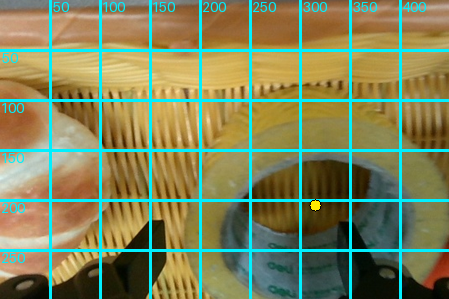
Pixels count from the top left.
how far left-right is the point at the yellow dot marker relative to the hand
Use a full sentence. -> The horizontal offset in the image from the tool tip to the point at the yellow dot marker is 3.6cm right.
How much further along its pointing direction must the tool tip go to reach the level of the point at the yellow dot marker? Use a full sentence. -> Counting only the direction the gripper points, the point at the yellow dot marker is ahead of the jaw tips by 2.8cm.
